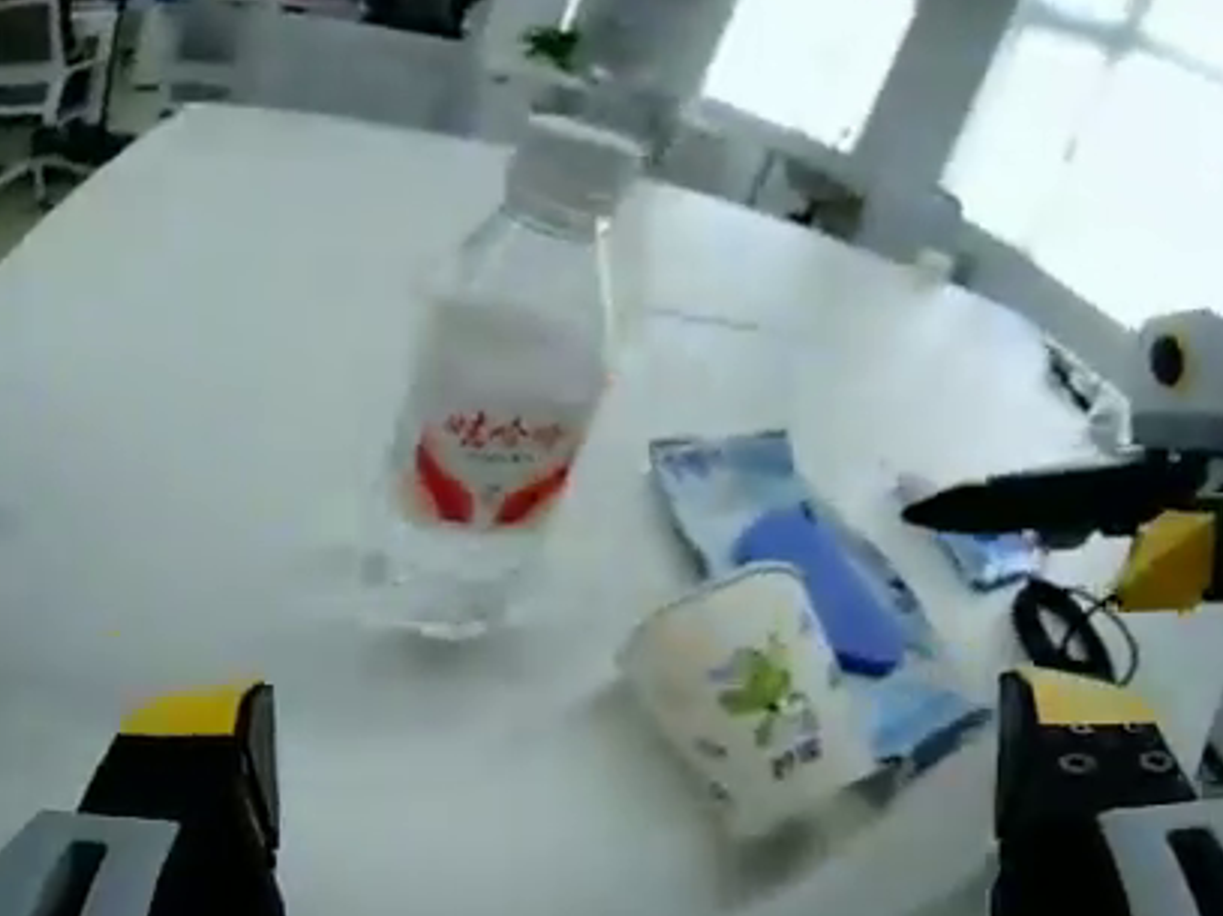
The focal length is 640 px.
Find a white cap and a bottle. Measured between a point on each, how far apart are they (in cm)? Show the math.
White cap: at (575, 169), depth ≈ 14.1 cm
Bottle: at (515, 334), depth ≈ 15.2 cm
Offset in the image plane ≈ 4.1 cm
Depth offset = 15.2 − 14.1 = 1.1 cm
Distance = √(offset in the image plane² + depth offset²) = √(4.1² + 1.1²) = 4.2 cm
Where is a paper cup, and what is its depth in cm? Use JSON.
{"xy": [737, 674], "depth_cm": 18.0}
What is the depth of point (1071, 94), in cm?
194.0
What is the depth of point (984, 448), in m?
0.58
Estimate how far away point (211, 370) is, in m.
0.29
